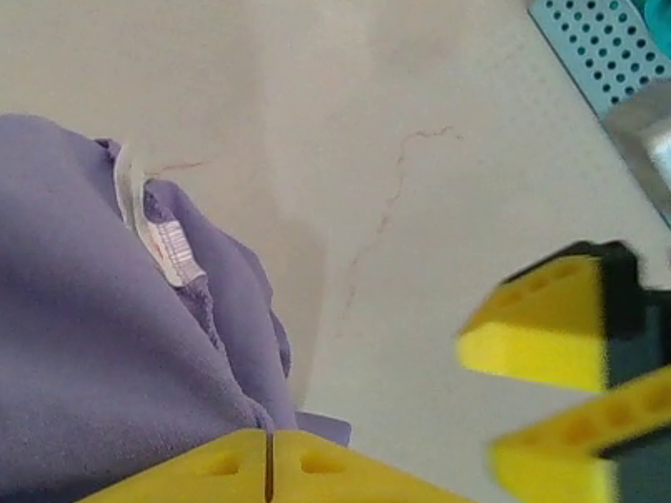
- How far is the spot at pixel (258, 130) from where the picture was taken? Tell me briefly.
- About 38.1 cm.
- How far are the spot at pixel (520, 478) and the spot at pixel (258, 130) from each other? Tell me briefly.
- Estimated: 24.7 cm.
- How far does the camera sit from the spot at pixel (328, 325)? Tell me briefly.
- Maybe 34.7 cm.
